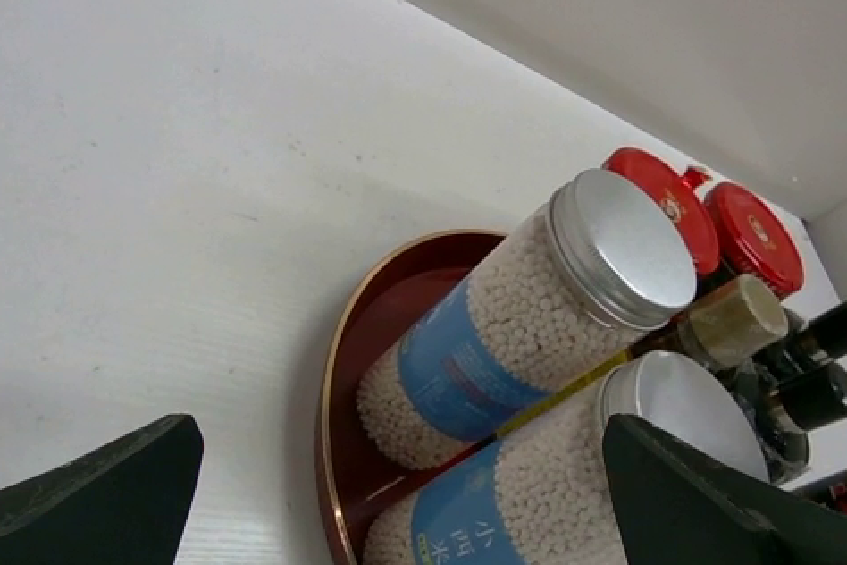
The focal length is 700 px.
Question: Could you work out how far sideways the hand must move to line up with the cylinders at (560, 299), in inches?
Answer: Right 2.0 inches.

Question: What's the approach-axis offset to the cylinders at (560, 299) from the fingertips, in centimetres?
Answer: 7.7 centimetres.

